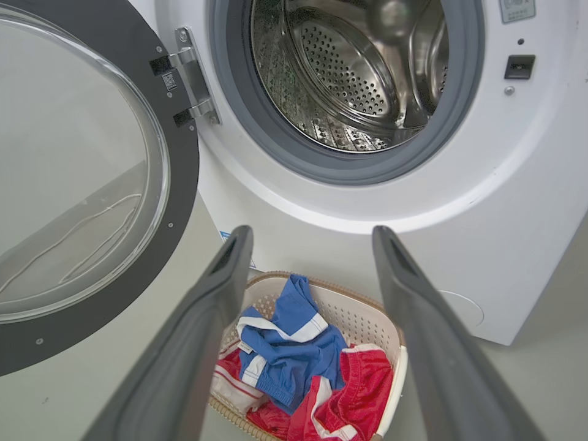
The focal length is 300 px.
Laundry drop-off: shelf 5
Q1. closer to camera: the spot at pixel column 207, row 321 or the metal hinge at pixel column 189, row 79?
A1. the spot at pixel column 207, row 321

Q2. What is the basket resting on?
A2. A plain grey floor

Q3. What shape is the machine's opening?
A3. Round

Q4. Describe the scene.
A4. A white front-loading washing machine stands with its round door swung open to the left, showing an empty metal drum. Below it, a light basket on the floor holds blue, red and white clothes. Two blurry grey gripper fingers reach in from the bottom of the view.

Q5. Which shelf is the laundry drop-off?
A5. Shelf 5

